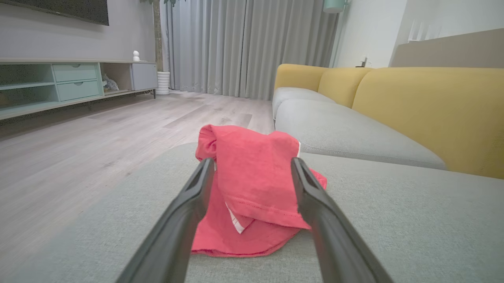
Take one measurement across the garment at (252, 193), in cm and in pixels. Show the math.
Real size ≈ 15.3 cm
Opposite edges: (250, 256), (255, 132)
Size in pixels = √((255 - 250)² + (256 - 132)²) = 124 px
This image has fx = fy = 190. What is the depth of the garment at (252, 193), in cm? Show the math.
Depth = focal length × real size / size in pixels = 190 × 15.3 / 124 = 23.4 cm
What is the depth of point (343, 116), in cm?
100.2
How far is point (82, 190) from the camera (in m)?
0.846
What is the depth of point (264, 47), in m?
3.384
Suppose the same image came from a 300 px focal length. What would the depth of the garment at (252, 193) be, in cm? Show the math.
Depth = focal length × real size / size in pixels = 300 × 15.3 / 124 = 37.0 cm
